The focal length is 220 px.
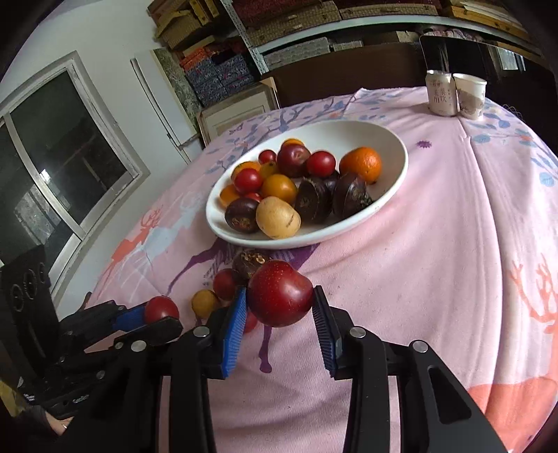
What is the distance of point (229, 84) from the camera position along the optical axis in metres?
1.192

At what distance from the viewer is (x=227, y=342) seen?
73 mm

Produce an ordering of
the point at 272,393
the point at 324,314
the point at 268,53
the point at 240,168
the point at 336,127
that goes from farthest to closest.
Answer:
the point at 268,53, the point at 336,127, the point at 240,168, the point at 272,393, the point at 324,314

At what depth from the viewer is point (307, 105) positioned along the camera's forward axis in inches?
20.44

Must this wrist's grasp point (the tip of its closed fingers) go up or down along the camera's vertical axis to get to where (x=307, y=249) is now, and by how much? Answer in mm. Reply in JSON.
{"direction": "up", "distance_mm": 25}

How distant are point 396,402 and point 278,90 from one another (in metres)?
1.377

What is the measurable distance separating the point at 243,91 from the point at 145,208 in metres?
0.970

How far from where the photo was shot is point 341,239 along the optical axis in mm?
193

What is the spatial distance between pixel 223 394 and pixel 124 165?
1.475 meters

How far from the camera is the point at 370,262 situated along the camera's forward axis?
0.537 feet

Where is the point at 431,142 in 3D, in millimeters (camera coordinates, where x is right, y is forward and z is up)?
(221, 236, 140)

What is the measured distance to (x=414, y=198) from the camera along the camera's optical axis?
0.615 feet

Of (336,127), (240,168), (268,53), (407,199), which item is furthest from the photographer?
(268,53)

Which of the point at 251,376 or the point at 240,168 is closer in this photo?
the point at 251,376

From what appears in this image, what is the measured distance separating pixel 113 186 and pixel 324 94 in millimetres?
1386

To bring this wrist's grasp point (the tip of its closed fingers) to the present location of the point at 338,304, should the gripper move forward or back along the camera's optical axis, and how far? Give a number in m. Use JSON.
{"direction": "forward", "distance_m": 0.025}

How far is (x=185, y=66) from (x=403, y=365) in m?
1.884

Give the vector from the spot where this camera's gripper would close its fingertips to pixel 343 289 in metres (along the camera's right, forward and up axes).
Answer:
(0.048, 0.031, -0.004)

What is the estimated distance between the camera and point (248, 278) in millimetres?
166

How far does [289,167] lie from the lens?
0.222m

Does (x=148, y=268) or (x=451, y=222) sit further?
(x=148, y=268)

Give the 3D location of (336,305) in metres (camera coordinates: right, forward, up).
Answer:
(0.042, 0.154, -0.051)

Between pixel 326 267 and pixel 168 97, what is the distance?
163.9cm

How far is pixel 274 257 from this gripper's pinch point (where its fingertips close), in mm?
83

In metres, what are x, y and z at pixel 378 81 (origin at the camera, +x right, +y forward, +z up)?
(0.508, 0.809, 0.812)

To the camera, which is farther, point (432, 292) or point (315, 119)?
point (315, 119)

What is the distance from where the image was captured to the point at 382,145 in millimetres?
230
